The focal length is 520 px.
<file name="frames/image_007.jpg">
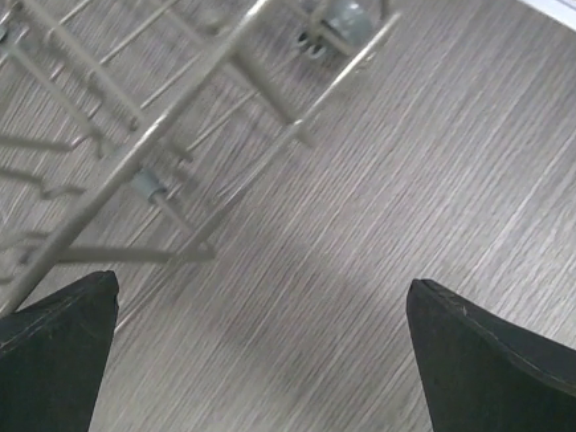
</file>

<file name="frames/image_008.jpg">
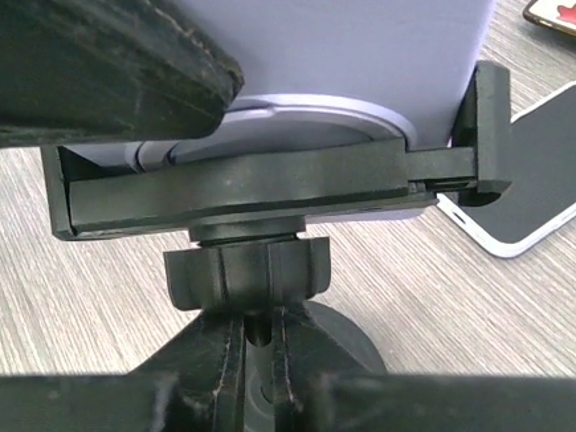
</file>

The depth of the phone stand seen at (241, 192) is 93 millimeters.
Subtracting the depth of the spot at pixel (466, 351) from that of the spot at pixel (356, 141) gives -182 millimeters.
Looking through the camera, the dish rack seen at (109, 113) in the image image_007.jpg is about 285 millimeters away.
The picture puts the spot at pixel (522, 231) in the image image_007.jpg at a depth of 246 millimeters.
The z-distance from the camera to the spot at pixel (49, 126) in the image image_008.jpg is 64 millimeters.
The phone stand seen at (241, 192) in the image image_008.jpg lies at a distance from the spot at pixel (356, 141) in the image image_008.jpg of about 24 millimeters.
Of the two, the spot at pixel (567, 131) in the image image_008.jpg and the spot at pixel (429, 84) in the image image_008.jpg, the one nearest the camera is the spot at pixel (429, 84) in the image image_008.jpg.
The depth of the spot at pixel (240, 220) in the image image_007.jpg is 269 millimeters.
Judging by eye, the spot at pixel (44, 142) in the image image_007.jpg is 291 millimeters from the camera.
